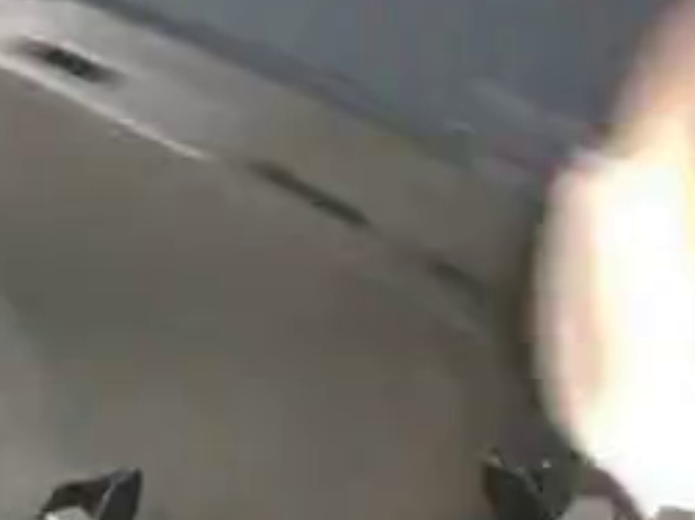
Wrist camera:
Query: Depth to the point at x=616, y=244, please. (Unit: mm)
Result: 322 mm
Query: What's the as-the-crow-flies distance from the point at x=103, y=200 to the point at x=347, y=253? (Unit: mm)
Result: 134 mm
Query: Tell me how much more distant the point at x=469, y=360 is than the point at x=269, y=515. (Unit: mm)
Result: 66 mm
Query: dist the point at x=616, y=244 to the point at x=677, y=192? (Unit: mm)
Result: 54 mm
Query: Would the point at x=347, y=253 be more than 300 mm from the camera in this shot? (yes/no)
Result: Yes
